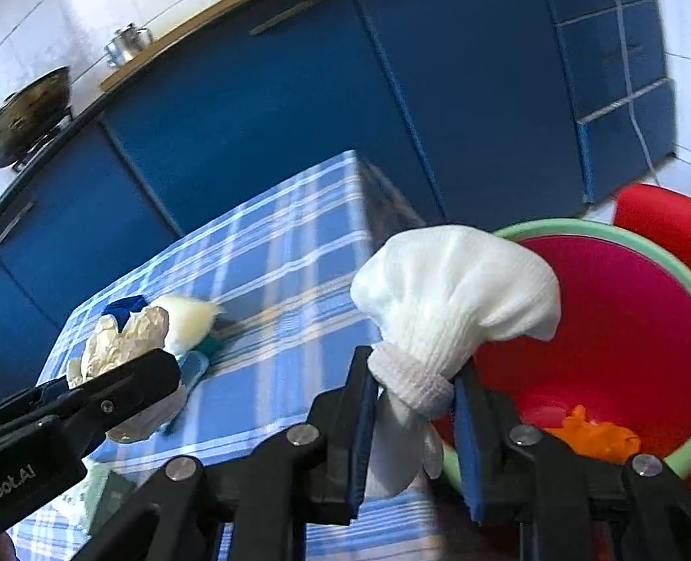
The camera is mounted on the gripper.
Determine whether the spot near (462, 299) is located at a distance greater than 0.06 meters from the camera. yes
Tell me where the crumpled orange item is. The crumpled orange item is inside the red container with the pale green rim.
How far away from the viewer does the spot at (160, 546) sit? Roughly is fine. around 0.05 meters
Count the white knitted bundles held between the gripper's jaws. There is one white knitted bundle held between the jaws.
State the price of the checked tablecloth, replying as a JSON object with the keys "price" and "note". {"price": null, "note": "The price of the tablecloth can't be told from the photo."}
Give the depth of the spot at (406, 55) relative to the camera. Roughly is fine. around 0.62 meters
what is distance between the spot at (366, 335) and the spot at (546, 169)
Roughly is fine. around 0.78 meters
